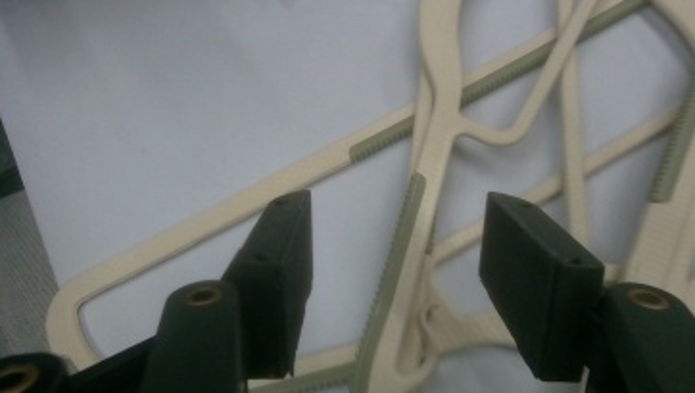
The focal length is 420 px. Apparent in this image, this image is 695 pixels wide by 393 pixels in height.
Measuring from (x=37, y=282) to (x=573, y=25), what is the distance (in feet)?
0.97

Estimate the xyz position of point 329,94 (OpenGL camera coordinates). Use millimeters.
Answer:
(-8, 45, -186)

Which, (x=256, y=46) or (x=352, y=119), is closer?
(x=352, y=119)

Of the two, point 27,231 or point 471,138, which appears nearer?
point 471,138

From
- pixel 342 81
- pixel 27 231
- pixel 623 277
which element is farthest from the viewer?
pixel 27 231

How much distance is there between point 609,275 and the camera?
0.449 feet

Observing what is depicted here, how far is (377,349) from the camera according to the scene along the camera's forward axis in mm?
137

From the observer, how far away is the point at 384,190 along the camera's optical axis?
164mm

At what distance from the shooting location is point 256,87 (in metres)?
0.20

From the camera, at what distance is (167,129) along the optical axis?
0.19 metres

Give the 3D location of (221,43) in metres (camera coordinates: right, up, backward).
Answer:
(-0.063, 0.077, -0.209)

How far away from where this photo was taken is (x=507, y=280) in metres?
0.09

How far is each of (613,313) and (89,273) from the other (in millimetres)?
182

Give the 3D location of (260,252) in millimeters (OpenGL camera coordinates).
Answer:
(-16, -10, -77)

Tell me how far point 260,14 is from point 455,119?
4.65 inches

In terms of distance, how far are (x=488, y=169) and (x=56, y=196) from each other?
189mm

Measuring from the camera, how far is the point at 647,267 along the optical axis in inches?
5.27

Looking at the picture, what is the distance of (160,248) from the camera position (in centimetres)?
17.0

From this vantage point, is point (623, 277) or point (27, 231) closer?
point (623, 277)

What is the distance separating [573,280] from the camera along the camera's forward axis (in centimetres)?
6.9

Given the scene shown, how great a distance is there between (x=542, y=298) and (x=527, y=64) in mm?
131

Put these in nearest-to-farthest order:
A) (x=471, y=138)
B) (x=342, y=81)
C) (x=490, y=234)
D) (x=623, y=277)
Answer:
1. (x=490, y=234)
2. (x=623, y=277)
3. (x=471, y=138)
4. (x=342, y=81)

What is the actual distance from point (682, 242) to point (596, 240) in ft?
0.09
